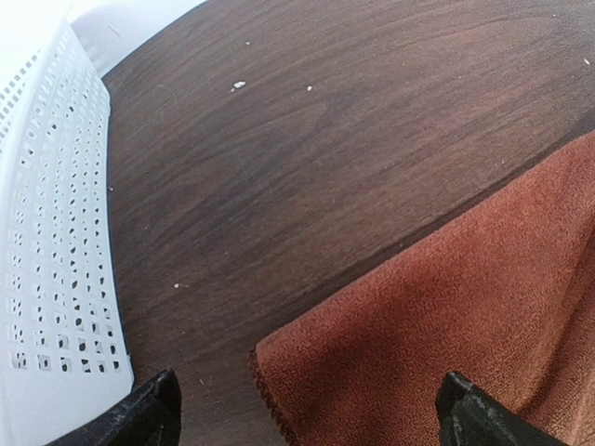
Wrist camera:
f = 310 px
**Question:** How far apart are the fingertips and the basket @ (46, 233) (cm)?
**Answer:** Something like 14.1 centimeters.

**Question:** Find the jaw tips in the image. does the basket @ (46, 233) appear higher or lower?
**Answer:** The basket @ (46, 233) is higher in the image.

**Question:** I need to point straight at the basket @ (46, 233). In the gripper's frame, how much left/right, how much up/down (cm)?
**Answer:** It's 12.9 centimeters to the left and 3.7 centimeters up.

